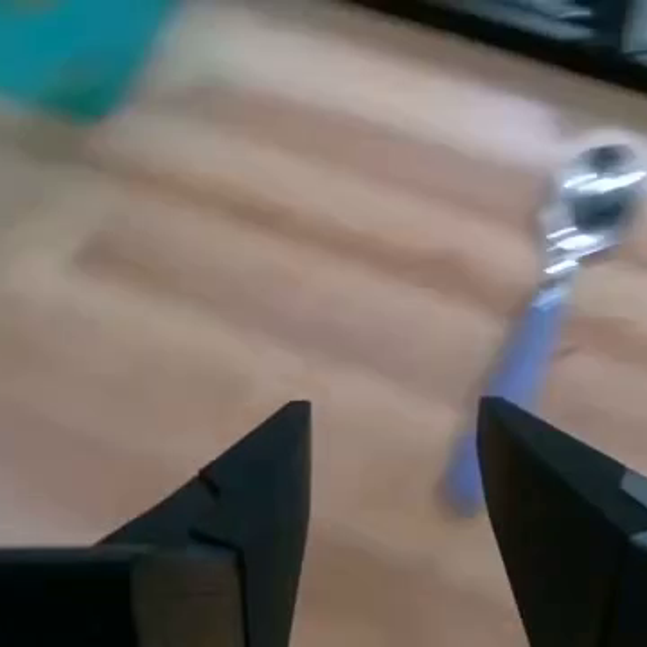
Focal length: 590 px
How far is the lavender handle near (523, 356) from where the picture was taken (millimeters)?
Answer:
239
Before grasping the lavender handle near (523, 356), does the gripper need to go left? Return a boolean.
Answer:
False
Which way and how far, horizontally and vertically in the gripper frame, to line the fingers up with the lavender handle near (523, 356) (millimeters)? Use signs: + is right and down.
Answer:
64, 40
